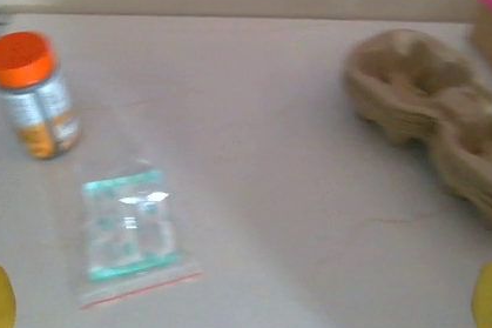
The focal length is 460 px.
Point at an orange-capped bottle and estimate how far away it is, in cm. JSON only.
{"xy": [19, 60], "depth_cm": 36.0}
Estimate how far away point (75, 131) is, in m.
0.437
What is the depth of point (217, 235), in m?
0.375
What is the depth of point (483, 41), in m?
0.521
